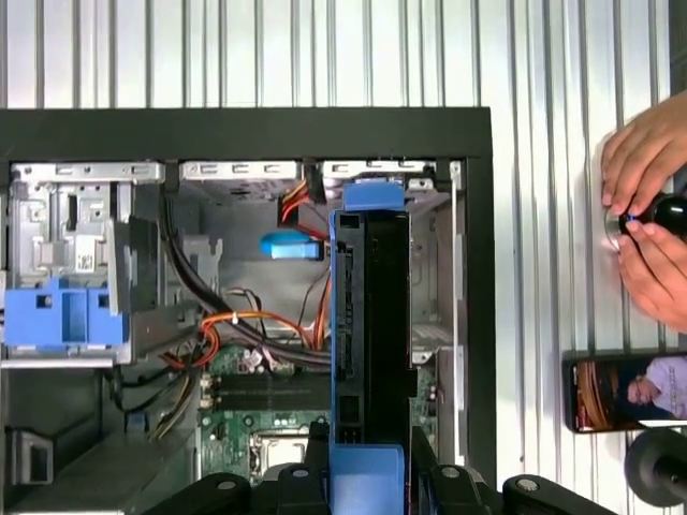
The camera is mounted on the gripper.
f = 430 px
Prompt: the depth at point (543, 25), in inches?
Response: 18 inches.

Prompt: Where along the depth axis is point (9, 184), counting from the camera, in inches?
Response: About 11 inches.

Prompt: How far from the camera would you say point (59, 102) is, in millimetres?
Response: 460 millimetres or so.

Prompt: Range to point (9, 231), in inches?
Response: 12 inches or so.

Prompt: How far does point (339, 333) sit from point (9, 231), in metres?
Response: Close to 0.29 metres.

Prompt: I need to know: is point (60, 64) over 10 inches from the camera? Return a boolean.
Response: True

